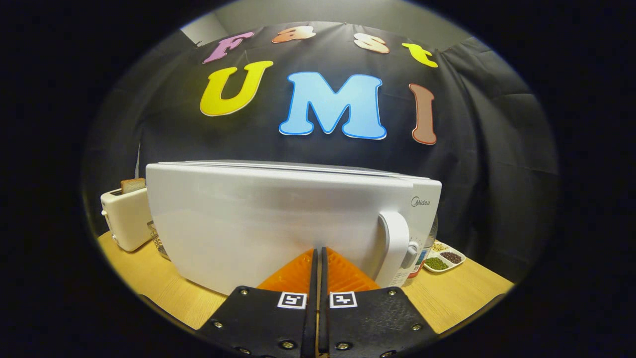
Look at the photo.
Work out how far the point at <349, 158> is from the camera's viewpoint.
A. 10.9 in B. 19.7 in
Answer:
B. 19.7 in
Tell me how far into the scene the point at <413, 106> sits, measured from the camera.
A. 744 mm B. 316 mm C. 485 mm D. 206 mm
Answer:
C. 485 mm
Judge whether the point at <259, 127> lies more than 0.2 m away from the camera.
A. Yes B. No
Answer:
A. Yes
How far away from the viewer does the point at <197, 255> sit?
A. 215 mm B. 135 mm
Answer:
B. 135 mm
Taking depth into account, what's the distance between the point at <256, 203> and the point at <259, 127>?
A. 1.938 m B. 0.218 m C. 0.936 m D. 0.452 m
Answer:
D. 0.452 m
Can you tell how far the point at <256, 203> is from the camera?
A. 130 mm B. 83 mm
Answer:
A. 130 mm
